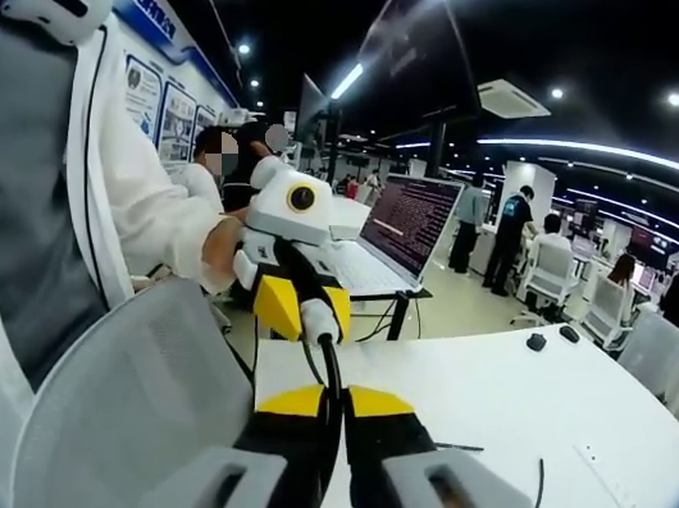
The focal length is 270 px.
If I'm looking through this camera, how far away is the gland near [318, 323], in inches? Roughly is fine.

About 6 in

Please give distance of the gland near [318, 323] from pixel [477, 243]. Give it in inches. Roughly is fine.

About 172 in

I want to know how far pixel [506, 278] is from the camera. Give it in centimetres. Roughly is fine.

About 319 cm

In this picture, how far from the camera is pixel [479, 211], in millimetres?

About 3587 mm

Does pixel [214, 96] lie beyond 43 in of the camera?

Yep

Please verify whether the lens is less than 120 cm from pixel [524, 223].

Nope

